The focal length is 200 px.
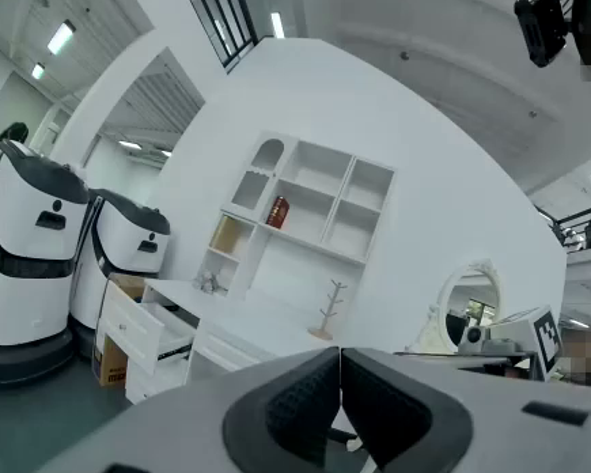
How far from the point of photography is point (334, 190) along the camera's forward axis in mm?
1461

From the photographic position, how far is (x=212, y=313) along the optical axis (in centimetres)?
91.3

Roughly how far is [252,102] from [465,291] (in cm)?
252.7

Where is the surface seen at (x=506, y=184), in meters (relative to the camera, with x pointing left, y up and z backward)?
(-1.758, 0.497, -1.172)

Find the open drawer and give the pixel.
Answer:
(146,328)

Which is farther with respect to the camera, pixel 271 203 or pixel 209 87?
pixel 209 87

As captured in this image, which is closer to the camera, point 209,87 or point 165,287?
point 165,287

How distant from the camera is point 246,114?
1.87 metres

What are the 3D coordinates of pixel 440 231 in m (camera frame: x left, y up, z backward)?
(-1.017, 0.047, -1.219)

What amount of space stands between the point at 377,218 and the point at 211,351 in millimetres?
1118

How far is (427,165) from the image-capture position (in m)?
1.35

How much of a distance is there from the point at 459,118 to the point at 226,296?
9.940ft

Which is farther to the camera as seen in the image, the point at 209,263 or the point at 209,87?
the point at 209,87

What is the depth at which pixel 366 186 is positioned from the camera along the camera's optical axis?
4.567ft

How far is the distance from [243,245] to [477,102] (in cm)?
314.2

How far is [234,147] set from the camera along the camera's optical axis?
1787mm

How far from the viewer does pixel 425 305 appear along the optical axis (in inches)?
44.67

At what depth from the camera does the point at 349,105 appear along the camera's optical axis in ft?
5.38
